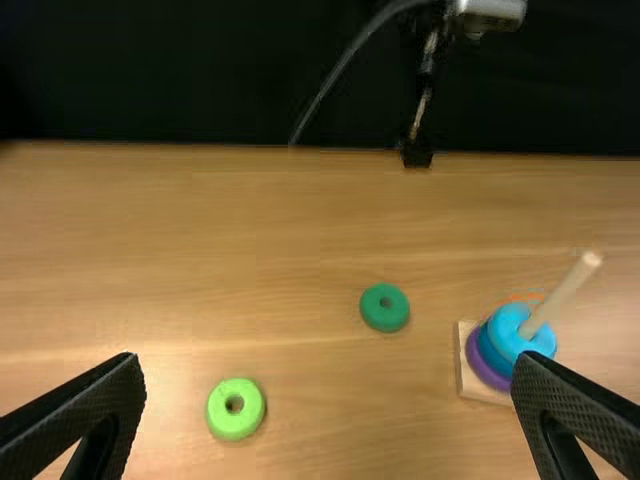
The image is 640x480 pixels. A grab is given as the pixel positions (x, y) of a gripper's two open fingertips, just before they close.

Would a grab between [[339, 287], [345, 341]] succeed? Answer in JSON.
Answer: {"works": false, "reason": "misses"}

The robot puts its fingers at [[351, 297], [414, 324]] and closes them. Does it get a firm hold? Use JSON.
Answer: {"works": true}

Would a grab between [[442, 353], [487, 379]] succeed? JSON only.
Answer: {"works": false, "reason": "misses"}

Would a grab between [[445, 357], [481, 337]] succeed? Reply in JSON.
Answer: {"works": false, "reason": "finger_hits_object"}

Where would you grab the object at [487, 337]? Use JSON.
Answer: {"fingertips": [[549, 268], [590, 297]]}

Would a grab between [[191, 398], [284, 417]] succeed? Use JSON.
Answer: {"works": true}

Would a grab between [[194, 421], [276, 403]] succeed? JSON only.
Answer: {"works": true}

